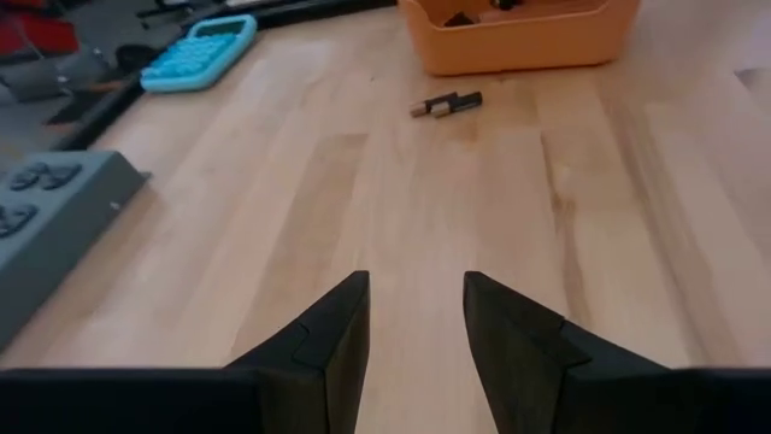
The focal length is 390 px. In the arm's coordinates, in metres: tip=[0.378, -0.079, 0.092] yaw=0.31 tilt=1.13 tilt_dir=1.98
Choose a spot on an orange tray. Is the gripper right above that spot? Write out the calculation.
Orange tray: at (549, 34)
Spot straight below the gripper: (455, 410)
Error right in the picture ~ 0.114 m
Error up in the picture ~ 0.269 m
Picture right, in the arm's axes = (cos(yaw), sin(yaw)) = (cos(0.31), sin(0.31)) = (0.952, 0.305)
Picture up, in the arm's axes = (-sin(yaw), cos(yaw)) = (-0.305, 0.952)
Move = error right * picture right + error up * picture up = 0.114 * (0.952, 0.305) + 0.269 * (-0.305, 0.952) = (0.026, 0.291) m
Goal = tip + move = (0.378, -0.079) + (0.026, 0.291) = (0.404, 0.212) m
Distance to move = sqrt(0.026**2 + 0.291**2) = 0.292 m
Lined up (within 0.02 m)? 0.292 >= 0.02, so no
